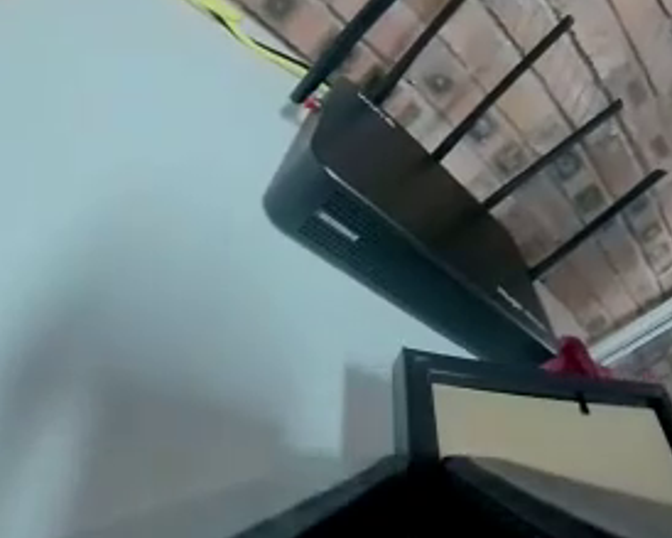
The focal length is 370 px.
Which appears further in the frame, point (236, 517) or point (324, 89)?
point (324, 89)

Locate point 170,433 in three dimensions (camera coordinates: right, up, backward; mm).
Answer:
(-52, -49, -108)

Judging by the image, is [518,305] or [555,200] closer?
[518,305]

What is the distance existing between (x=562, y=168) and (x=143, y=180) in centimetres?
50.5

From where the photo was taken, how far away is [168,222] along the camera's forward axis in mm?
156

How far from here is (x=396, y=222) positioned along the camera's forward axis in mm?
191

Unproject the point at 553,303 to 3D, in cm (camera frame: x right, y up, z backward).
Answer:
(37.2, -5.9, -56.6)

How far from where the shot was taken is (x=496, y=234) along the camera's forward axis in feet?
1.100

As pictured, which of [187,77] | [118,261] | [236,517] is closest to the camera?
[236,517]

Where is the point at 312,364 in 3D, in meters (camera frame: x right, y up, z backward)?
(-0.011, -0.041, -0.161)

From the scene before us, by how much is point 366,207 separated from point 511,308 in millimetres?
134

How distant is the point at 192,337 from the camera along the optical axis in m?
0.133

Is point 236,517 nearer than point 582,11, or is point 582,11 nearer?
point 236,517

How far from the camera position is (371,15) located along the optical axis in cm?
22.0

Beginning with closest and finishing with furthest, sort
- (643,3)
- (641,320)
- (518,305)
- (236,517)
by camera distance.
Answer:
(236,517)
(518,305)
(643,3)
(641,320)

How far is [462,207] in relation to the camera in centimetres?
30.4

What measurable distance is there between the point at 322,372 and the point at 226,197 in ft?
0.322

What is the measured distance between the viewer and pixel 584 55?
13.69 inches

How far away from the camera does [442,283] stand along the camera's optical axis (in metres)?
0.214

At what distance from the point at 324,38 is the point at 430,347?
0.353m

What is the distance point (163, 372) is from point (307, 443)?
5.8 cm

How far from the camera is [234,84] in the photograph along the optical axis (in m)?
0.260

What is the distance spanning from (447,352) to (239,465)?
0.164m
